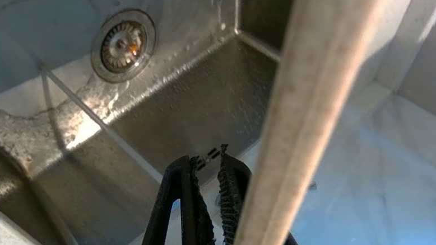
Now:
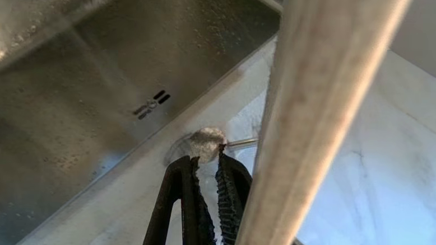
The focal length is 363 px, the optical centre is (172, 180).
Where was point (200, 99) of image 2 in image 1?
[243, 154]
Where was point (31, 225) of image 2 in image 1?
out of view
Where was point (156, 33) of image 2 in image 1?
[210, 102]
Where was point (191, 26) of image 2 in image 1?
[238, 96]
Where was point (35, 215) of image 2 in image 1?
[120, 240]
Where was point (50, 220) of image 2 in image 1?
[131, 244]
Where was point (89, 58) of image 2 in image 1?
[159, 123]
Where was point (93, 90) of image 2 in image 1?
[163, 148]
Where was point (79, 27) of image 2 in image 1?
[153, 99]
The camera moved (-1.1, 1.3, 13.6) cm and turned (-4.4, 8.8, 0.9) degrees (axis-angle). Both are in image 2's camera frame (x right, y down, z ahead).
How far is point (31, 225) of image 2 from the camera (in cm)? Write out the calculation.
In image 1: out of view, so can't triangulate
Depth ≈ 36.5 cm
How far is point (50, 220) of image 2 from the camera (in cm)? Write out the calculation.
In image 1: (131, 244)
Lens distortion: small
Corrected for the turn = (131, 244) rotated by (4.4, -8.8, -0.9) degrees = (75, 218)
Disparity in x = 75 - 50 = 25 px
Pixels from centre = 75 - 172 = -97 px
Depth = (focal length * move right - pixels from centre * move ahead) / disparity = (363 * (-1.1) - (-97) * 13.6) / 25 = (-399.3 - (-1319.2)) / 25 = 919.9 / 25 = 36.8 cm
